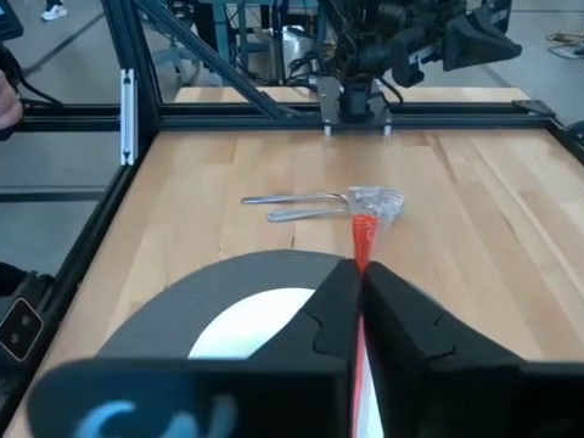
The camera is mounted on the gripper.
**Question:** depth from camera for the surface at [465, 315]
Give it in cm. Digits only.
**Answer:** 41.6

**Question:** What's the depth of the surface at [264, 134] in this frame? Give it in cm. Digits only.
**Answer:** 76.9

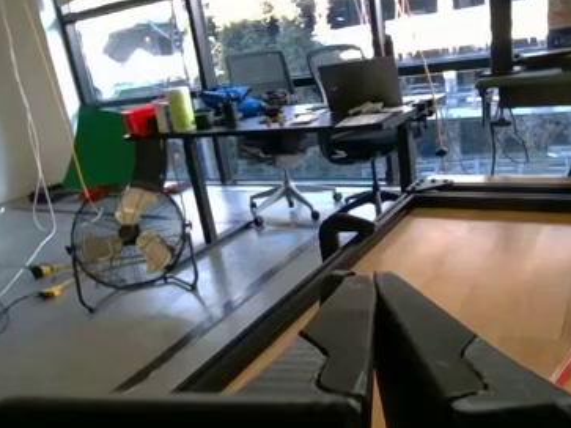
**Question:** depth from camera for the floor fan at [136, 247]
Give it in cm. Digits only.
**Answer:** 300.3

**Question:** What's the depth of the surface at [140, 60] in this frame? Give it in cm. Digits only.
**Answer:** 461.0

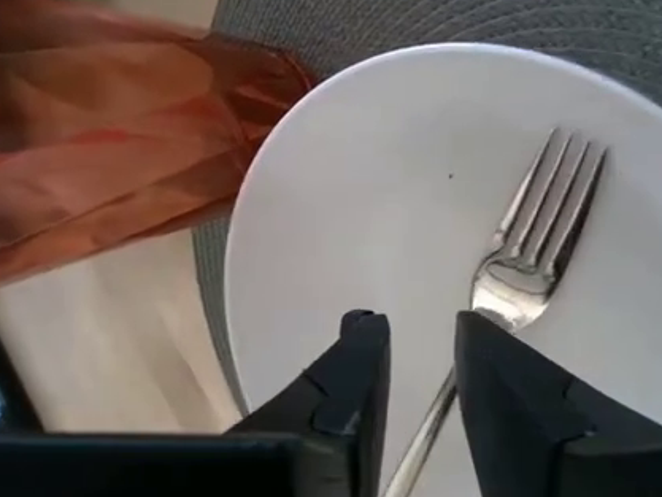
**Question:** depth from camera for the surface at [111, 240]
Give it in cm. Digits only.
**Answer:** 18.1

**Question:** What's the depth of the surface at [550, 364] in this frame? Give it in cm. Digits only.
**Answer:** 7.5

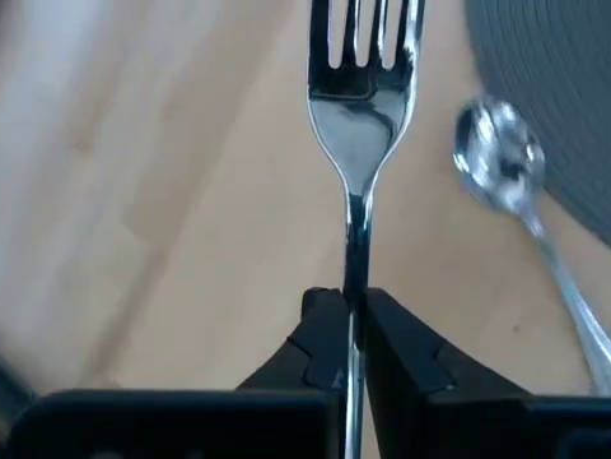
**Question:** depth from camera for the spoon at [516, 191]
Give it in cm. Digits only.
**Answer:** 20.9

**Question:** What's the depth of the fork at [359, 115] in this frame? Give it in cm. Digits only.
**Answer:** 9.4

